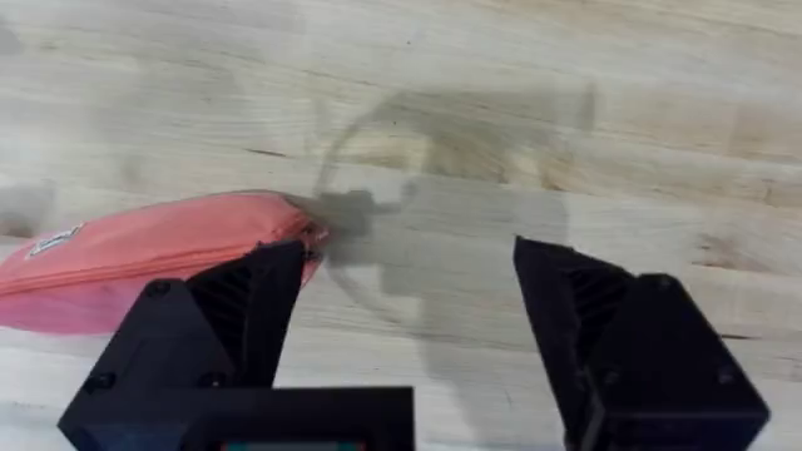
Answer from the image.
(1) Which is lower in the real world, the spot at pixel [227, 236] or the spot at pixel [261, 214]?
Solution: The spot at pixel [261, 214]
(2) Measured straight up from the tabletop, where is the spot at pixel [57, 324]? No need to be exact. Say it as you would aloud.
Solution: Six centimetres
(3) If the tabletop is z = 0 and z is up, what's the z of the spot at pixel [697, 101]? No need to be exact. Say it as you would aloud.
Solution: Zero centimetres
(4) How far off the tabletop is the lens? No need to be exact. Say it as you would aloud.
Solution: Thirty-six centimetres
